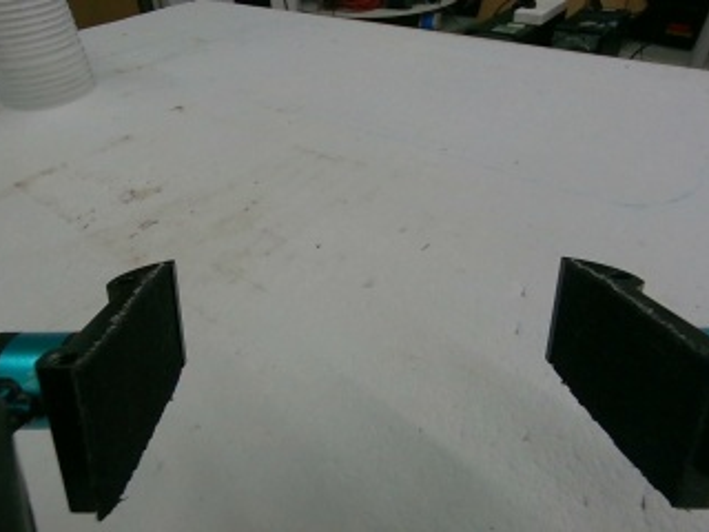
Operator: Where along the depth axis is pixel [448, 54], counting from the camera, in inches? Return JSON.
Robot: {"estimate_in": 15.6}
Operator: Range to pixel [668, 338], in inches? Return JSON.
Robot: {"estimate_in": 2.9}
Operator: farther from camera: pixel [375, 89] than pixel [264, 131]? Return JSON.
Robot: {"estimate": true}
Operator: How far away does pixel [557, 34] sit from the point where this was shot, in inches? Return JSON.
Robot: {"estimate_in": 59.7}
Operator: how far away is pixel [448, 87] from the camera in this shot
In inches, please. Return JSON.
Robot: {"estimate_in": 13.3}
